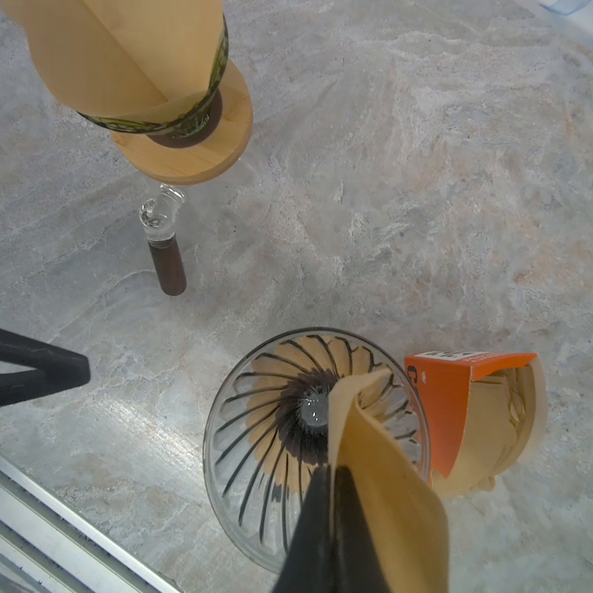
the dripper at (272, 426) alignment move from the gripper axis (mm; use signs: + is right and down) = [-36, 81]
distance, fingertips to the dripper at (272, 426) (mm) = 131
